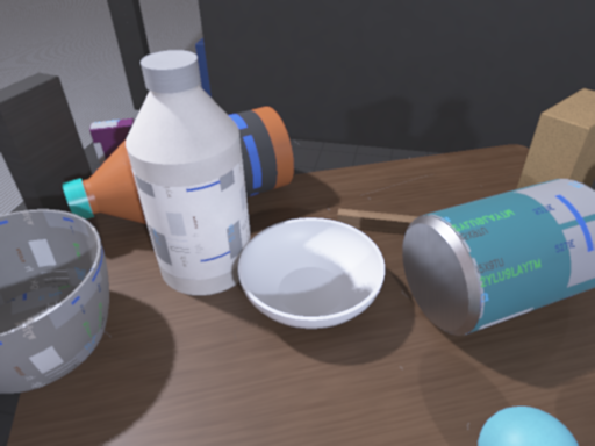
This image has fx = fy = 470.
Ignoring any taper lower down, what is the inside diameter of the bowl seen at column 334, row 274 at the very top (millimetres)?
90 millimeters

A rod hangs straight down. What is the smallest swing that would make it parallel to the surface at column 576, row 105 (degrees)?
90°

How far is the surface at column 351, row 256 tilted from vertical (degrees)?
48°

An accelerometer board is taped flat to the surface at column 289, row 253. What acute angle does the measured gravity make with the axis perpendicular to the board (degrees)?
35°

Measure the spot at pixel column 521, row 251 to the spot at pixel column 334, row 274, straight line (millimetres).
124 millimeters

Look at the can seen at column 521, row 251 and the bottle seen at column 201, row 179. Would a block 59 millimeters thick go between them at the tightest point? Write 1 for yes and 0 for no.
1

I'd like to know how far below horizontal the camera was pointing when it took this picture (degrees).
38°

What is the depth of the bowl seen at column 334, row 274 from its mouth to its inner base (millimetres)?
25 millimeters

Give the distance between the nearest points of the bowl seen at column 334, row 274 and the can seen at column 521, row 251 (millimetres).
14 millimeters

